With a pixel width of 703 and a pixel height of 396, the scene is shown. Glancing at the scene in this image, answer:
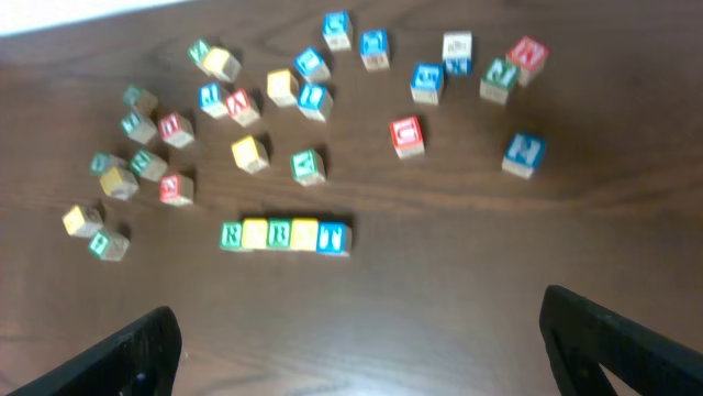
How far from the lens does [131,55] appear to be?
0.580 metres

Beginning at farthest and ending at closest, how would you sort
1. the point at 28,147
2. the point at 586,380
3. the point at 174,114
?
the point at 28,147 → the point at 174,114 → the point at 586,380

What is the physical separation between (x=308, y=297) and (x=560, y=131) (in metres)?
0.322

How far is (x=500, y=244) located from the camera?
35.7 cm

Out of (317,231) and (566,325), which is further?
(317,231)

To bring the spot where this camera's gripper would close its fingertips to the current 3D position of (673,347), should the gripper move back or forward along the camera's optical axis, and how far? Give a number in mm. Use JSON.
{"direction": "back", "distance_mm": 32}

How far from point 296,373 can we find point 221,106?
0.344 metres

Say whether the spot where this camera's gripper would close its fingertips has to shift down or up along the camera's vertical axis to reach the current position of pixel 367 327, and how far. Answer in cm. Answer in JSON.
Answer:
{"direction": "down", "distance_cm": 10.3}

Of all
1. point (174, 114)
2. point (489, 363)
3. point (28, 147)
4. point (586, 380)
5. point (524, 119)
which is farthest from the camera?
point (28, 147)

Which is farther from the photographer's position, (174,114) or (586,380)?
(174,114)

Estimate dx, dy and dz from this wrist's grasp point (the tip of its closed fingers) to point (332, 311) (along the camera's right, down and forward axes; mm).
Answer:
(-17, 91, 294)

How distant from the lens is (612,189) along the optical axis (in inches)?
13.40

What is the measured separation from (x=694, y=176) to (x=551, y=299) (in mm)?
358

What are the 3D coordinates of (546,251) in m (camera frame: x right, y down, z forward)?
(0.193, 0.053, 0.344)

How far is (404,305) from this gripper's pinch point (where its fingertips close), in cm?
29.1

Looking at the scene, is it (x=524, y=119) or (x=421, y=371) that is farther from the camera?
(x=524, y=119)

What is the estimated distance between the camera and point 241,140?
0.476m

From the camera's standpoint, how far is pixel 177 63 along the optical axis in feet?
1.790

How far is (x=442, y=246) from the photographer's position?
14.65 inches

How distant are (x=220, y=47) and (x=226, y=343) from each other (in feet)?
1.351

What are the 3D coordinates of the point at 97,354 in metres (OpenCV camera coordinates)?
(-0.050, 0.031, 0.070)

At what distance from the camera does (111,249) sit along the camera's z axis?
466 mm

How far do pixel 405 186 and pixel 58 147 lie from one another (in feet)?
1.873

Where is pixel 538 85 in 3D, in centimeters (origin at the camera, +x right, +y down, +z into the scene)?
(20.7, -12.0, 38.4)

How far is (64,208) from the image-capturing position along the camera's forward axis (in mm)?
540

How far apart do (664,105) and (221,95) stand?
49.5 cm

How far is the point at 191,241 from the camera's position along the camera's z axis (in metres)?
0.461
